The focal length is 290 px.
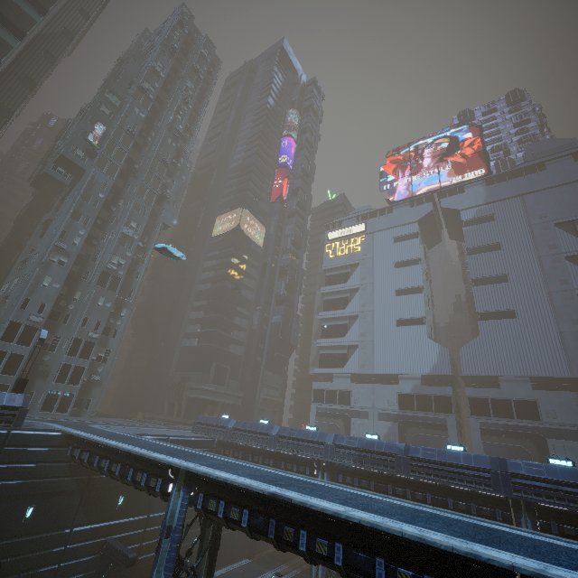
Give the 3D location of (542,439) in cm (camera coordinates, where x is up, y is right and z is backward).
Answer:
(-1885, 3175, -3622)

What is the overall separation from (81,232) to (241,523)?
38.3 meters

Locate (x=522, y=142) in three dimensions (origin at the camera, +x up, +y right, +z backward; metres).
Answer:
(38.28, 60.89, -75.38)

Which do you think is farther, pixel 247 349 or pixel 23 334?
pixel 247 349

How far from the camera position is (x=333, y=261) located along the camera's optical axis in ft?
217

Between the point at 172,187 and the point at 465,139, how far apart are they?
195 ft

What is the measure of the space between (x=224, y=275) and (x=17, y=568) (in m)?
45.4

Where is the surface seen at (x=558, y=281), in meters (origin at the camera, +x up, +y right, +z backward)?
(1.11, 38.97, -41.78)

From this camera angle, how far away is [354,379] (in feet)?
178

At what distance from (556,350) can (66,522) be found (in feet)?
182

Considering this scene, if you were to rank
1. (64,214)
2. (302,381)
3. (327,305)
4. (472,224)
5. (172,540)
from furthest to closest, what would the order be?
(302,381) → (327,305) → (472,224) → (64,214) → (172,540)

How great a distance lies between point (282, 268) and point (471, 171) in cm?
4297

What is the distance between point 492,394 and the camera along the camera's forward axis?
40.7 metres

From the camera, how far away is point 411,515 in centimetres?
1014

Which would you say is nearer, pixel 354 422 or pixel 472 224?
pixel 354 422

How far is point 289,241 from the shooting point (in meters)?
69.6

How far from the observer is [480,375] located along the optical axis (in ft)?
137

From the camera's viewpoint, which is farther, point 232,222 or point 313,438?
point 232,222

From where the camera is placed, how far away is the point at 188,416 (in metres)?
47.2

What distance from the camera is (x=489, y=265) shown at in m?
47.7

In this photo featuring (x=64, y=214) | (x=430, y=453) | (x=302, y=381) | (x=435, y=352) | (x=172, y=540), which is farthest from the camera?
(x=302, y=381)

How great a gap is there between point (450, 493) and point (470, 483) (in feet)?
5.16

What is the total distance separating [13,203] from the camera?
7338 centimetres
